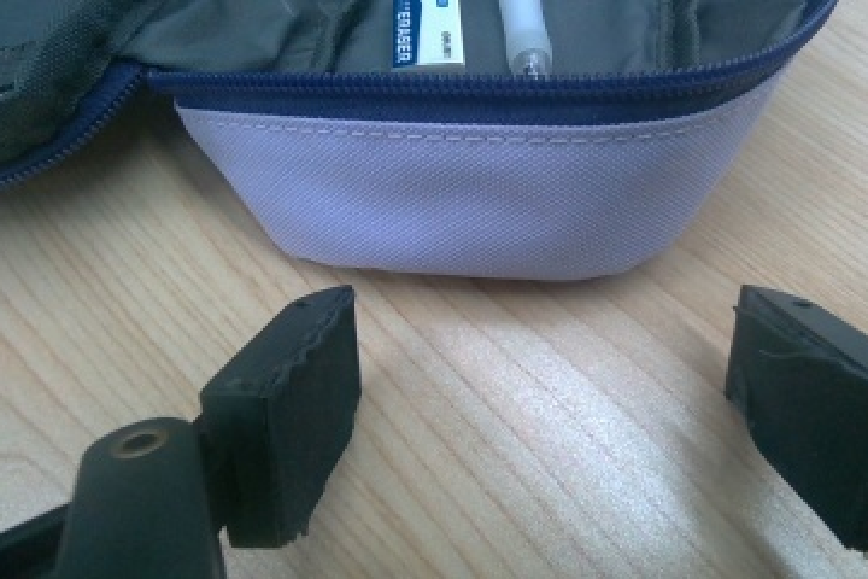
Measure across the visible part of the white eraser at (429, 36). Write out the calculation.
Actual span ~ 1.7 cm
Opposite edges: (394, 36), (461, 36)
Span in the image = 461 - 394 = 67 px
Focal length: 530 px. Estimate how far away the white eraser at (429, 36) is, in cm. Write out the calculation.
Distance = focal length * actual span / span in the image = 530 * 1.7 / 67 = 13.4 cm
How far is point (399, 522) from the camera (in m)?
0.092
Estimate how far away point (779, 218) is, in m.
0.123
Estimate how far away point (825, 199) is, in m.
0.126
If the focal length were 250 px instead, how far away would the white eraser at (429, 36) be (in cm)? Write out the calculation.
Distance = focal length * actual span / span in the image = 250 * 1.7 / 67 = 6.3 cm
